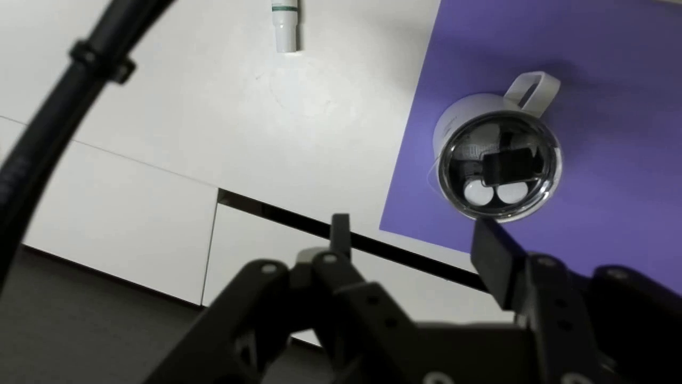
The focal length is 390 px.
How far is the spot at pixel (x=132, y=140) from me, looking through this camera? approximately 438 millimeters
I'm wondering how far the spot at pixel (x=220, y=251) is from the spot at pixel (x=45, y=351). approximately 226 millimeters
camera to the flask at (x=498, y=155) distance pls approximately 279 millimeters
What is the distance between the camera and the spot at pixel (x=25, y=271)? approximately 517 millimeters
Give me the range from the camera to the spot at pixel (x=566, y=256). approximately 400 millimeters
Does the spot at pixel (x=220, y=251) appear closer to the camera than the spot at pixel (x=292, y=105) in this picture? Reply YES or NO. NO
Measure the flask at (x=498, y=155) to the spot at pixel (x=132, y=140), straight line. approximately 383 millimeters
How far do you reckon the spot at pixel (x=96, y=239) is from the spot at pixel (x=292, y=105)? approximately 324 millimeters
